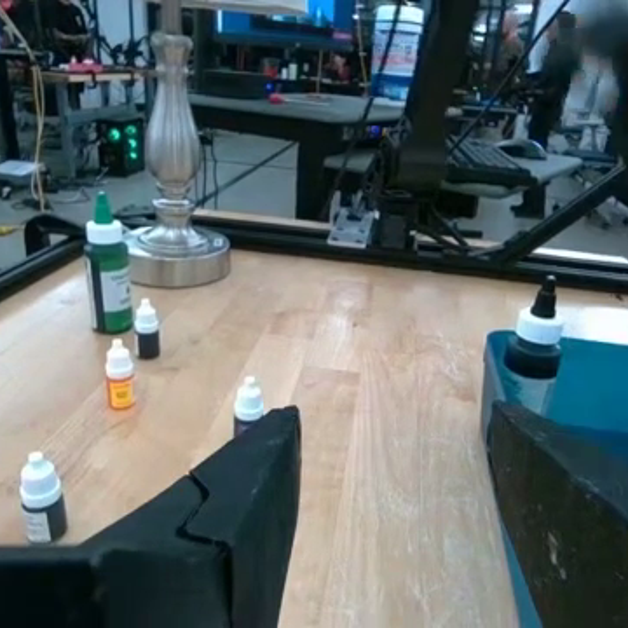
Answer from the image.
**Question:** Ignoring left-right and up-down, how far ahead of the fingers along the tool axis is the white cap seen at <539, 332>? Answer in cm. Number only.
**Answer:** 23.0

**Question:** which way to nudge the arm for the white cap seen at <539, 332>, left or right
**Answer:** right

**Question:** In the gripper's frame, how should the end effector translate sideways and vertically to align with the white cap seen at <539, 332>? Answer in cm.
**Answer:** right: 11.4, down: 7.1

